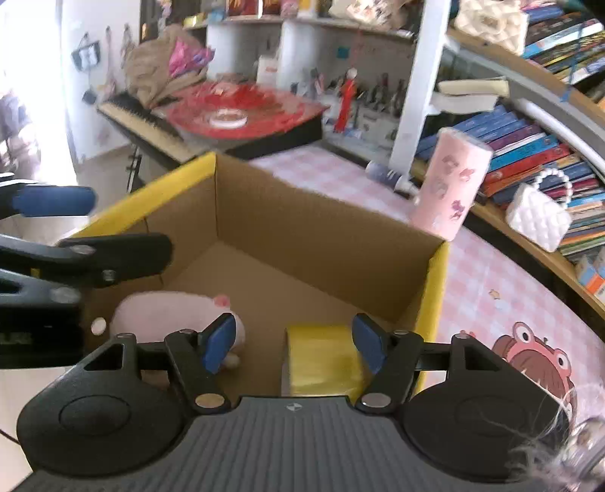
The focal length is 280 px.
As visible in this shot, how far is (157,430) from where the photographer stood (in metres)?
0.043

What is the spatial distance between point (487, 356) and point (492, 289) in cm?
35.9

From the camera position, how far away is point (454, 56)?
43.0 centimetres

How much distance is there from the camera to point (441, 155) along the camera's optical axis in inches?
13.31

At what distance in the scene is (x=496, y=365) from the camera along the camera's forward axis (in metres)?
0.060

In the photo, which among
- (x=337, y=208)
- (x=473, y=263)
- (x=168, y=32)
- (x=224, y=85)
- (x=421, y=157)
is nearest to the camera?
(x=337, y=208)

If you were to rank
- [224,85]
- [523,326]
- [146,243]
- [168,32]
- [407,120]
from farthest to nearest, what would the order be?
[168,32] → [224,85] → [407,120] → [523,326] → [146,243]

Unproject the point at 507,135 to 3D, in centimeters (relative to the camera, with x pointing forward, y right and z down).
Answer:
(38.2, 40.4, -21.7)

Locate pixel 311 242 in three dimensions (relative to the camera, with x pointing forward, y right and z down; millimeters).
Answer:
(266, 18, -9)

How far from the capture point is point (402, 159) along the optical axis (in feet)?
1.632

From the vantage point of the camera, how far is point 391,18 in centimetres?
38.6

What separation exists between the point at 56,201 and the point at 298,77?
775 mm

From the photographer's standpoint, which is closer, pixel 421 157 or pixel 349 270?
pixel 349 270

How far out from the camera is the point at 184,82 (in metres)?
0.777

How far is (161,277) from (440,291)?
25.6cm

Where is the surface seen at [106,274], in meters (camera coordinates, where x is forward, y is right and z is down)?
(0.075, -0.059, 0.008)

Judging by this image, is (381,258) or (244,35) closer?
(381,258)

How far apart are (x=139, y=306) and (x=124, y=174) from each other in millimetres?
2125

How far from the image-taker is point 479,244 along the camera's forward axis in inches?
16.23

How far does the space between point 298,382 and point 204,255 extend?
21.6 cm

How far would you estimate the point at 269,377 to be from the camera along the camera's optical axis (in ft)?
0.748

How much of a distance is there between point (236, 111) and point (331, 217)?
1.494ft

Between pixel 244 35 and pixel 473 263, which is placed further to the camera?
pixel 244 35
